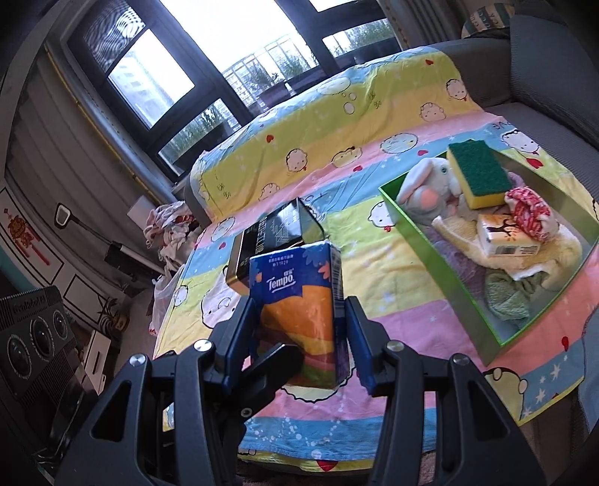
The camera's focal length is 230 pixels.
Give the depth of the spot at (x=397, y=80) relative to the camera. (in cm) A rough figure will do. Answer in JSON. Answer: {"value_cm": 48}
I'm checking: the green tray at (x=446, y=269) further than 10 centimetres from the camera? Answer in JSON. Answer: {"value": true}
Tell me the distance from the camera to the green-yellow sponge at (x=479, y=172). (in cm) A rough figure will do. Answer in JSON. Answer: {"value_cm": 20}
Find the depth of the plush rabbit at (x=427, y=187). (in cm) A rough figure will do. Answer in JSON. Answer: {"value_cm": 25}
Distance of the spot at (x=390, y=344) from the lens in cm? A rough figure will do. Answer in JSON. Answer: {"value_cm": 8}
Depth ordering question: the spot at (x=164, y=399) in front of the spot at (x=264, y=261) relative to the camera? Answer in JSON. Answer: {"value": true}
